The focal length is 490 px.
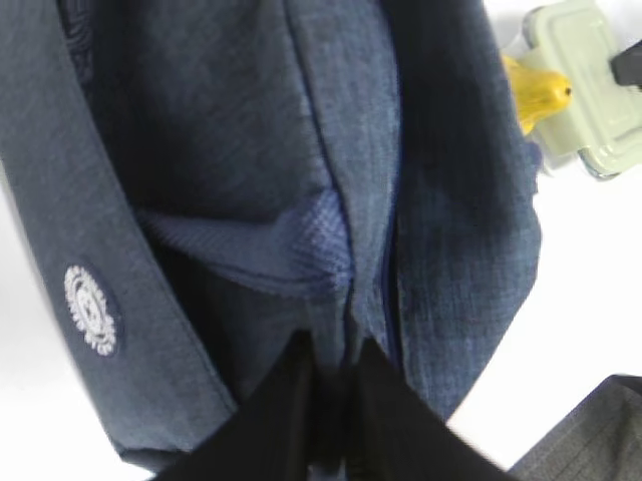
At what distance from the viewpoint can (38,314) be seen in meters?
0.241

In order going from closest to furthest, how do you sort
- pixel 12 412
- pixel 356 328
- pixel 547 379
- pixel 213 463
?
pixel 213 463
pixel 356 328
pixel 12 412
pixel 547 379

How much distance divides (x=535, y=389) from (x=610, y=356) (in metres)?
0.086

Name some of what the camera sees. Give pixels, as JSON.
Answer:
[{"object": "round white emblem", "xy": [91, 310]}]

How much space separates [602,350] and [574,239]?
9.2cm

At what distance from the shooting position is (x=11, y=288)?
238mm

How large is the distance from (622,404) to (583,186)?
1250 millimetres

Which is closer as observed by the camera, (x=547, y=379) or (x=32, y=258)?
(x=32, y=258)

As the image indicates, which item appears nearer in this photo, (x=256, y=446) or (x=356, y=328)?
(x=256, y=446)

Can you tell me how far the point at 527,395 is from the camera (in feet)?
1.203

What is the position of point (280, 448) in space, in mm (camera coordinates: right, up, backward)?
(-6, -31, -69)

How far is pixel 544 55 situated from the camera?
1.351 ft

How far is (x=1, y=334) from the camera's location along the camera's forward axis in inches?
9.15

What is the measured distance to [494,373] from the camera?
35.9cm

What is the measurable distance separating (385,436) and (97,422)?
0.708ft

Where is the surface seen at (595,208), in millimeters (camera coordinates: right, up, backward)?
(246, 14, -447)

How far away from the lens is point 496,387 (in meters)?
0.356

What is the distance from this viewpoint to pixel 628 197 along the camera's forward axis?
46.9 centimetres
